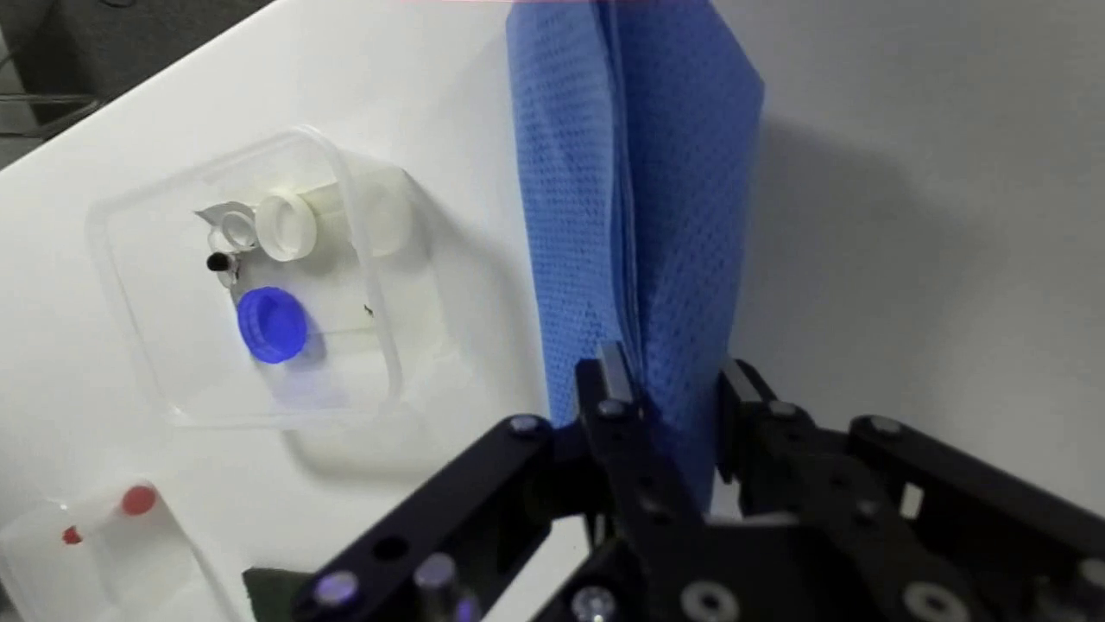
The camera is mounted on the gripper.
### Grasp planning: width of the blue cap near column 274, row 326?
About 3.1 cm.

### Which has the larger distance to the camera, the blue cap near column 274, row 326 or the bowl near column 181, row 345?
The bowl.

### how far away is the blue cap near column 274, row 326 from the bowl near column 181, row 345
Around 9.9 cm, point to point.

